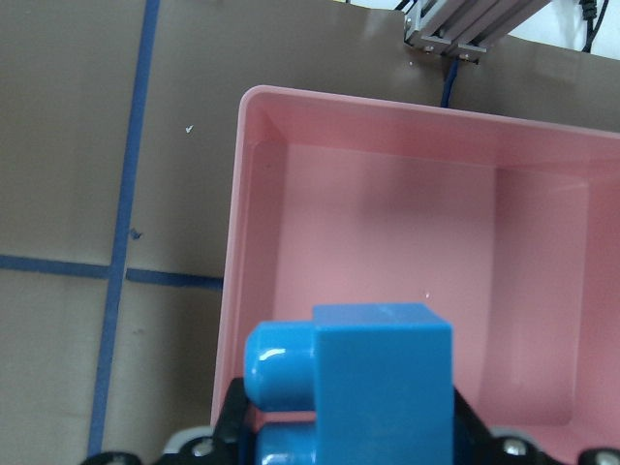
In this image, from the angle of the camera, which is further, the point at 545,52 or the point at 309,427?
the point at 545,52

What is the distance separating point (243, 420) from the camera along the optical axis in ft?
0.420

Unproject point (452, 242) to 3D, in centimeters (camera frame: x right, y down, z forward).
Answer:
(12.0, 0.7, 38.4)

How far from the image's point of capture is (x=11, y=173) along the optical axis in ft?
1.095

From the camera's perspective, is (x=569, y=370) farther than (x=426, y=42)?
Yes

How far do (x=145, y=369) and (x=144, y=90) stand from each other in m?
0.216

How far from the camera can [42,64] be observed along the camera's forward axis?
13.29 inches

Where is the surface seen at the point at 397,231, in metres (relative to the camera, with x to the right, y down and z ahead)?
(0.071, -0.003, 0.376)

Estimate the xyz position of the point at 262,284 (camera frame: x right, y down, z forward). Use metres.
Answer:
(-0.040, 0.040, 0.356)

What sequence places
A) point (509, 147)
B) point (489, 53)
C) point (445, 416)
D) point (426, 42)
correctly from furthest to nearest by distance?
1. point (489, 53)
2. point (426, 42)
3. point (509, 147)
4. point (445, 416)

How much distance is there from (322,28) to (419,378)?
32.3cm

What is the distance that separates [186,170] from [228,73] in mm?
84

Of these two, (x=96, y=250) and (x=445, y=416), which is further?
(x=96, y=250)

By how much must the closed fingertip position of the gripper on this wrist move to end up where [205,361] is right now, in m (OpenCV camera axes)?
(-0.096, 0.043, 0.194)

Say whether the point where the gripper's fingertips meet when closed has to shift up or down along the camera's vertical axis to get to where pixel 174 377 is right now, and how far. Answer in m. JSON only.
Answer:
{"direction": "down", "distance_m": 0.054}

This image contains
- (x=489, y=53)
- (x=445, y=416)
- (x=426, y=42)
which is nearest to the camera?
(x=445, y=416)

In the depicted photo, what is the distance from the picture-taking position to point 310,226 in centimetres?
36.3

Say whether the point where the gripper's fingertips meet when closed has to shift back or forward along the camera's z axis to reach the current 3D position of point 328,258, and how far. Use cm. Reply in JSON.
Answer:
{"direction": "forward", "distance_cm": 20.5}

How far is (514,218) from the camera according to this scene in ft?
1.292

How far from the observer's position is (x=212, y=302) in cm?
35.4

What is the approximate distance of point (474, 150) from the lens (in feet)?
1.148

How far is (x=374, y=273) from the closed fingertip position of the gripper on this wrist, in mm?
217

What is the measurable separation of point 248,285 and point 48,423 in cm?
18.1

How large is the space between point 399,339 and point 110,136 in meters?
0.302

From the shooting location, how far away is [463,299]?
0.386 meters

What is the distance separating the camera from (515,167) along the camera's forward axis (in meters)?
0.388

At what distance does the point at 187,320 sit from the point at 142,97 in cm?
17.7
